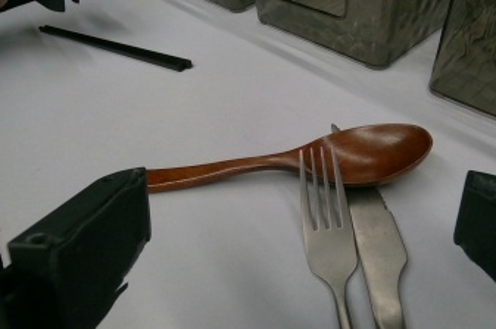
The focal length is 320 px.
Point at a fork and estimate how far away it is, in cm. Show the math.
Location: (328, 231)
Opposite edges: (304, 243), (352, 235)
Apparent size = sqrt((352 - 304)^2 + (243 - 235)^2) = 49 px
True size: about 2.3 cm
Depth = focal length * true size / apparent size = 320 * 2.3 / 49 = 15.0 cm
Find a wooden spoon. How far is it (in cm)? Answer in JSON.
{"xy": [383, 150], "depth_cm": 16.2}
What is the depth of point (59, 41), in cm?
36.2
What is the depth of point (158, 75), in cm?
28.0
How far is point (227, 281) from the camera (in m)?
0.148
